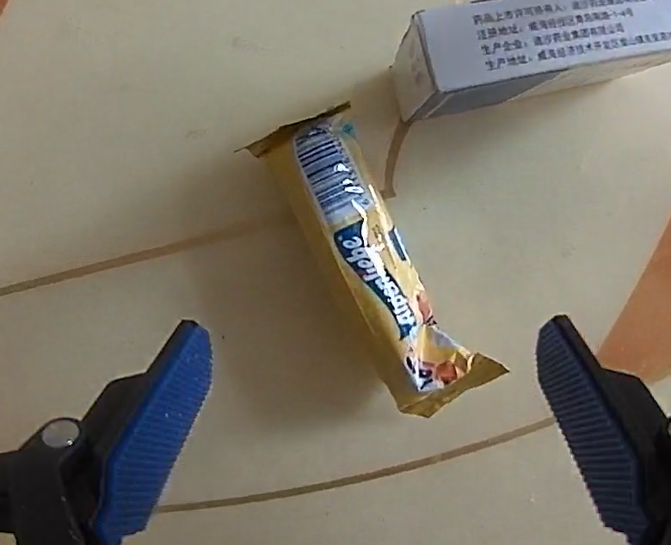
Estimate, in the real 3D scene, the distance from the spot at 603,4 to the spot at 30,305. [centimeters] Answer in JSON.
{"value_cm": 21.5}
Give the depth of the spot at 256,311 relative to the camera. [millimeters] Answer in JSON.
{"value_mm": 180}
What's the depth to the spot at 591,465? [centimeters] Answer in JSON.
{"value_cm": 8.3}
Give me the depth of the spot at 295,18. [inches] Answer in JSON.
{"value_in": 6.5}
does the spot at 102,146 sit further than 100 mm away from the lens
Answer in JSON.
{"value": true}
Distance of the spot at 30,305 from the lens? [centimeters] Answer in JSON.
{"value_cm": 18.3}
